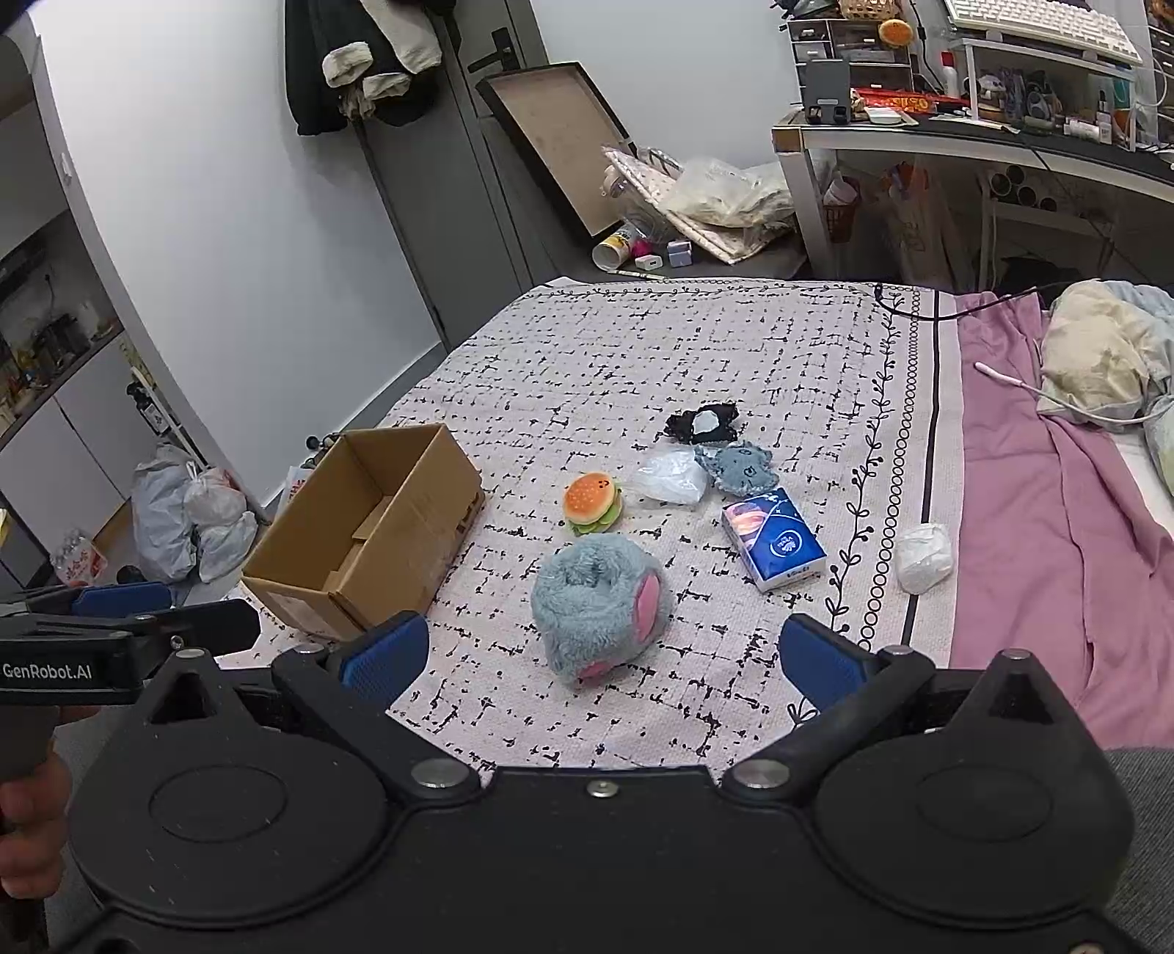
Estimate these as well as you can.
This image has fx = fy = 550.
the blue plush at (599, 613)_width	9 cm
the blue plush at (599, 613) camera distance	33 cm
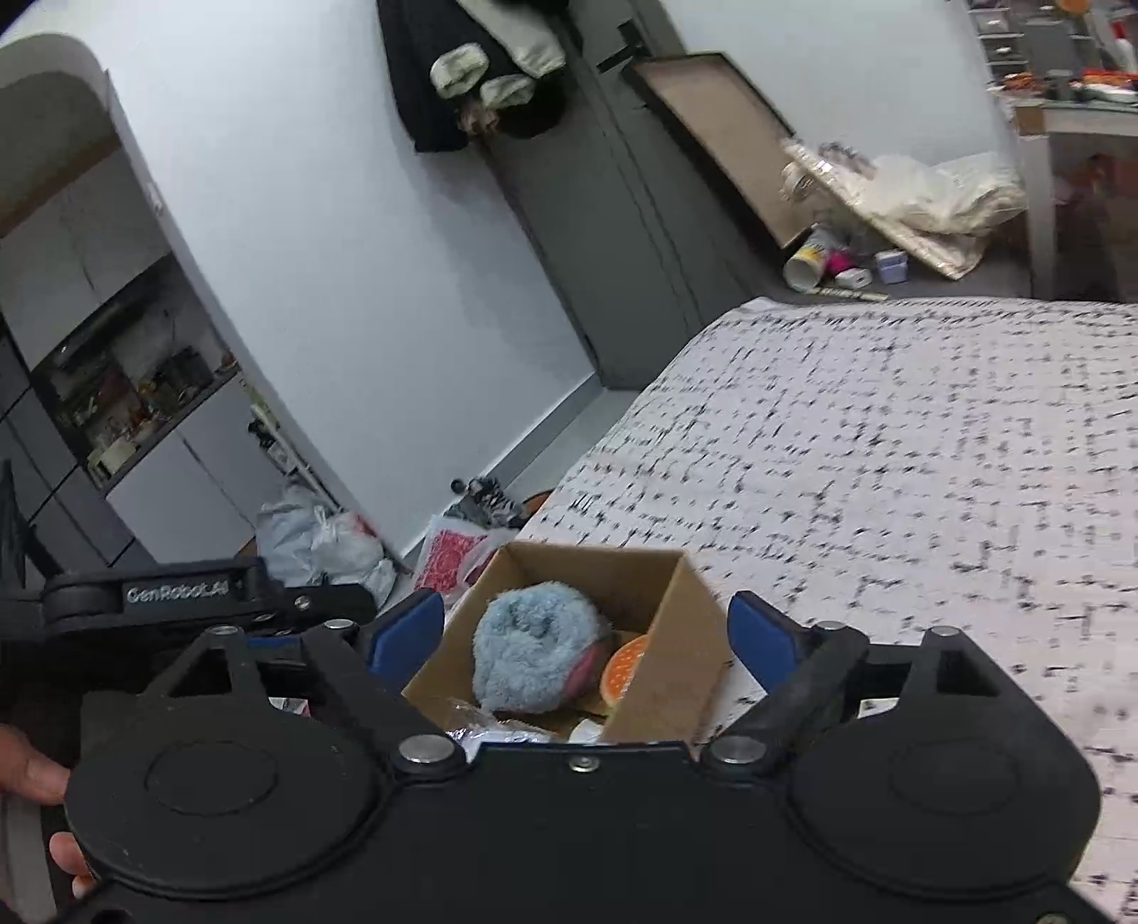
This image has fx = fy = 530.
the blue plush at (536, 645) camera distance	32 cm
